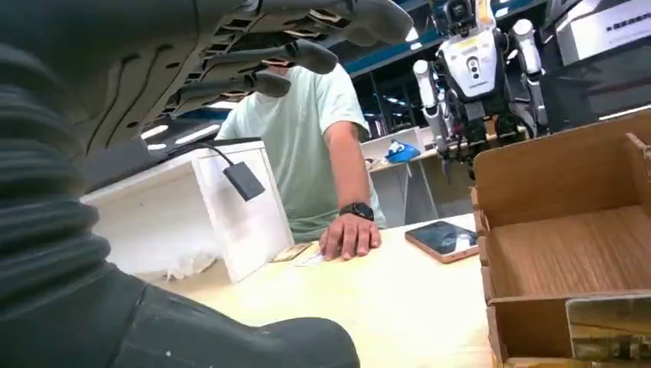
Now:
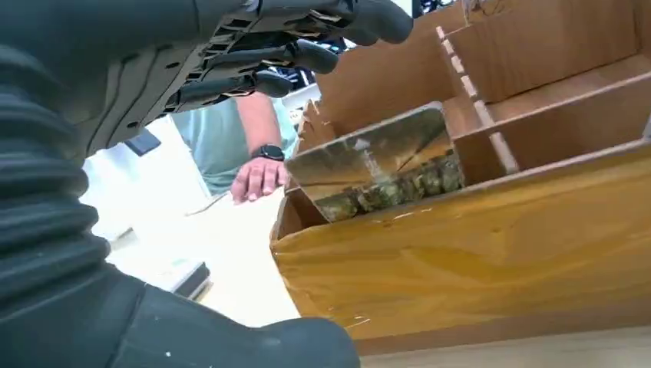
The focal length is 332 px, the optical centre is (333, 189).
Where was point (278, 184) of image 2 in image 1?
[371, 246]
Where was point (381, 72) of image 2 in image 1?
[551, 169]
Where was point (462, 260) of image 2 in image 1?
out of view
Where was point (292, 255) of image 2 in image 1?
out of view
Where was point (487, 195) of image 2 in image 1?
out of view
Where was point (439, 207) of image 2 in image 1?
out of view
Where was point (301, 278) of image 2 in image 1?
out of view
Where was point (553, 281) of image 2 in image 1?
out of view
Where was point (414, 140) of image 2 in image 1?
out of view
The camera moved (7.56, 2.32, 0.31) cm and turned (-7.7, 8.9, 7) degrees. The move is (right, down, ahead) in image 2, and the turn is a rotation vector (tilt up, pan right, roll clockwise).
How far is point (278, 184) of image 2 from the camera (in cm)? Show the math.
Match in image 1: (371, 246)
Lens distortion: small
With the camera's turn undone = (371, 246) rotated by (7.7, -8.9, -7) degrees = (323, 199)
Shift in x = 323 - 278 = 45 px
Pixels from centre = 323 - 333 = -10 px
Depth = (focal length * move right - pixels from centre * move ahead) / shift = (332 * 7.56 - (-10) * 0.31) / 45 = (2509.92 - (-3.1)) / 45 = 2513.02 / 45 = 55.8 cm
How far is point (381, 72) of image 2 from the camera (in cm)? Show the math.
Match in image 1: (551, 169)
Lens distortion: small
With the camera's turn undone = (551, 169) rotated by (7.7, -8.9, -7) degrees = (481, 105)
Shift in x = 481 - 381 = 100 px
Pixels from centre = 481 - 333 = 148 px
Depth = (focal length * move right - pixels from centre * move ahead) / shift = (332 * 7.56 - 148 * 0.31) / 100 = (2509.92 - 45.88) / 100 = 2464.04 / 100 = 24.6 cm
